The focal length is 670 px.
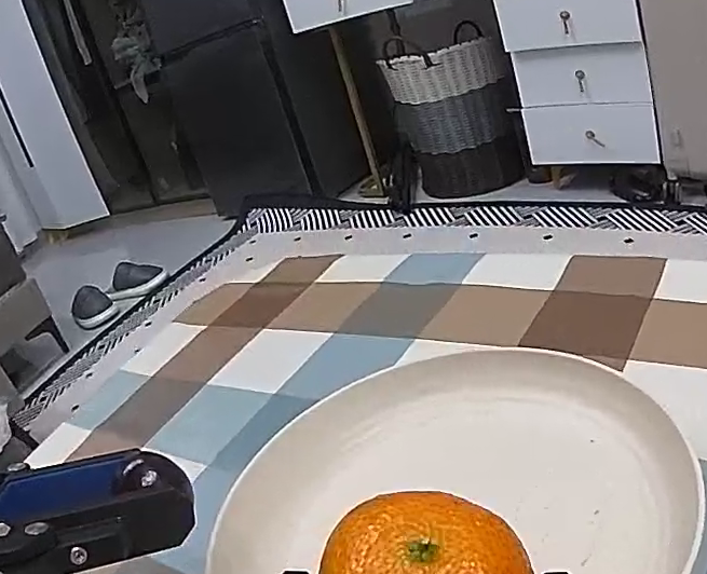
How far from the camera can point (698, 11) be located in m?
1.370

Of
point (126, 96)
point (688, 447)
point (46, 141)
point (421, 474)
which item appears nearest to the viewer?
point (688, 447)

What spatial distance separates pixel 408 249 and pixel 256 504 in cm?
154.2

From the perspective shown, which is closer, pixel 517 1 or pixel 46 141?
pixel 517 1

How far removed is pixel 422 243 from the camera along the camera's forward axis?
1808mm

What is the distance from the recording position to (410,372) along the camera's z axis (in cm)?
33.0

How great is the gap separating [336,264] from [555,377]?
0.918 feet

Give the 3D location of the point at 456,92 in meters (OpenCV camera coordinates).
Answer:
(0.286, -0.585, 1.889)

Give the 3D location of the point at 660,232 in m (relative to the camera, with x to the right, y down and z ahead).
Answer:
(0.734, -0.158, 1.492)

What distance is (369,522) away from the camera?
10.0cm

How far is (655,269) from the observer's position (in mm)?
391

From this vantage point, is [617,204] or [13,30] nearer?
[617,204]

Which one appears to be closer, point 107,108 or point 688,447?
point 688,447

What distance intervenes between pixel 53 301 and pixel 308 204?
117.3 centimetres

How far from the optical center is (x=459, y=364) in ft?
1.067

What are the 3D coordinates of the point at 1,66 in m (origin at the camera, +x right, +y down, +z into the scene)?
(-2.017, -1.365, 3.295)

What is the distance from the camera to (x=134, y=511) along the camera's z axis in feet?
0.579

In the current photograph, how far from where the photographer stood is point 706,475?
0.237m

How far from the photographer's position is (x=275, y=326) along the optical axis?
487 mm

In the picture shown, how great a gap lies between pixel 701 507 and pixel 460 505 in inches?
5.53

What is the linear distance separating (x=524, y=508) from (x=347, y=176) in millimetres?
2271

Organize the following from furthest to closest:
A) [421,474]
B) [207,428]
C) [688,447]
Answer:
[207,428] → [421,474] → [688,447]

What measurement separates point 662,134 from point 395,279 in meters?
1.405
